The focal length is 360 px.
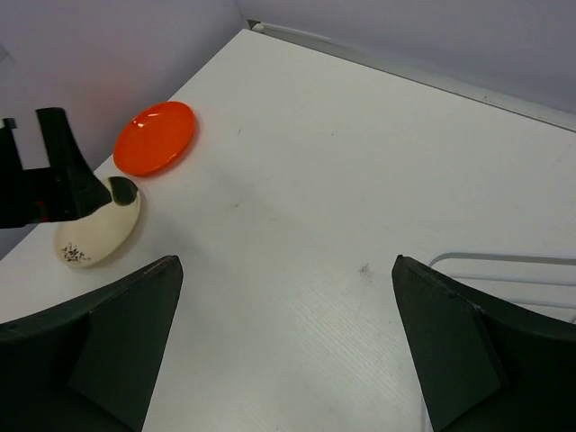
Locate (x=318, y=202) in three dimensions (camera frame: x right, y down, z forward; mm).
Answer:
(40, -14, 429)

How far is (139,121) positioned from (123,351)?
1.929 ft

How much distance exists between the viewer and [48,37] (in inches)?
19.90

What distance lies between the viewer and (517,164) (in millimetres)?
375

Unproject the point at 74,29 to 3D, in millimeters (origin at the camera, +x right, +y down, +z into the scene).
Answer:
(-314, -276, 522)

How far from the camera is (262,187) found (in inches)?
18.46

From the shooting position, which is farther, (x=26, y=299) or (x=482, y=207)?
(x=26, y=299)

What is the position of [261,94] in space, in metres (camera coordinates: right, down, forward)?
(-0.037, -0.190, 0.563)

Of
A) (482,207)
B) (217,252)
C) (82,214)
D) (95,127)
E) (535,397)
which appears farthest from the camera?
(95,127)

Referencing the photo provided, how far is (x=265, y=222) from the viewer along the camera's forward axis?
0.440 m

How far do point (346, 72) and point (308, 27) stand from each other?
148mm

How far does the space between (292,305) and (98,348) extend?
30.3 cm

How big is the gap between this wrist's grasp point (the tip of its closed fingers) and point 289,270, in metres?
0.252

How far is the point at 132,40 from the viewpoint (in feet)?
1.925

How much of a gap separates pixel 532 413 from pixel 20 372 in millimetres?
93

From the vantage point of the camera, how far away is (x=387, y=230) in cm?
38.4

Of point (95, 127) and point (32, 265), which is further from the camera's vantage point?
point (95, 127)

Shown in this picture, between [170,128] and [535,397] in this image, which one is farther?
[170,128]

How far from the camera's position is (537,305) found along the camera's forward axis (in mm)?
307

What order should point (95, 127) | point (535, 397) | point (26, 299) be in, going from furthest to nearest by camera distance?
point (95, 127), point (26, 299), point (535, 397)

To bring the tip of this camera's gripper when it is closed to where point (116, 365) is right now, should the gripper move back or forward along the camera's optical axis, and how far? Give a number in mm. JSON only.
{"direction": "back", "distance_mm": 54}

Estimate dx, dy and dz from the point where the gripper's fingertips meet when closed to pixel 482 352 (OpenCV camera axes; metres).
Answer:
(0.045, 0.010, -0.070)

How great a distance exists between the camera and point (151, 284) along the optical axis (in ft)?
0.387

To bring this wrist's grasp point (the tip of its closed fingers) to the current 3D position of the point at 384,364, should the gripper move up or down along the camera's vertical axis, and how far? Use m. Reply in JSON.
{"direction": "down", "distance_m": 0.116}

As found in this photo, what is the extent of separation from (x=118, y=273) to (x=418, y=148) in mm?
417

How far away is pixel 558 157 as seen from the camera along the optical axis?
0.365 meters

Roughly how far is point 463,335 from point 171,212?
0.459m
